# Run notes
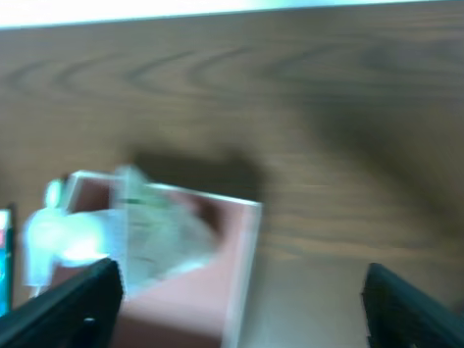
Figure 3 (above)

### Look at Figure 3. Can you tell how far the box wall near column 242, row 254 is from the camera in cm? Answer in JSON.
{"estimate_cm": 37.4}

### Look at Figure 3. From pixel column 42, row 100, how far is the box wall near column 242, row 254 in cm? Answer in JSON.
{"estimate_cm": 37.1}

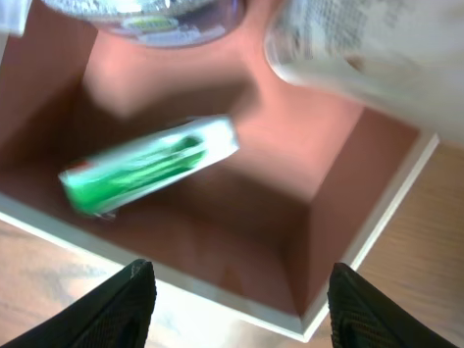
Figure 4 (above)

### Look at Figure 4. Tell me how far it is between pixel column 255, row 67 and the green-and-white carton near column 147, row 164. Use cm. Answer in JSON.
{"estimate_cm": 10.2}

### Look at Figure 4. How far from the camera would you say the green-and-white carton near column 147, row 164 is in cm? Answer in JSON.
{"estimate_cm": 17.7}

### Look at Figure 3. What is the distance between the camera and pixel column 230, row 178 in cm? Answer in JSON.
{"estimate_cm": 40.2}

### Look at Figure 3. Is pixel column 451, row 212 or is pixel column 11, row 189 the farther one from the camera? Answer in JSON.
{"estimate": "pixel column 11, row 189"}

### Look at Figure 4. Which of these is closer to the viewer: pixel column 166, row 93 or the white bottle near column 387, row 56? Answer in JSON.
{"estimate": "white bottle near column 387, row 56"}

